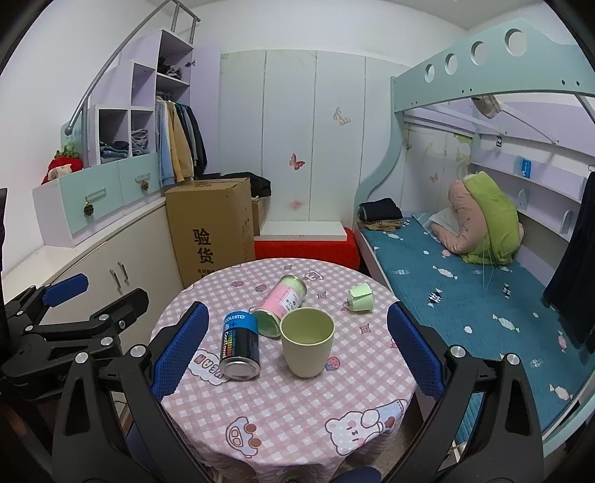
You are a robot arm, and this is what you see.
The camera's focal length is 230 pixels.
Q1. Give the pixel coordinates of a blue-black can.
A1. 240,346

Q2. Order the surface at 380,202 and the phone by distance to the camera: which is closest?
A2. No phone in view

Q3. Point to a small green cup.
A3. 360,297

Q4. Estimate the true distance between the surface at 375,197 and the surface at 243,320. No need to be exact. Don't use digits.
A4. One hundred seventy-three centimetres

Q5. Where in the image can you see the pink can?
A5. 285,305

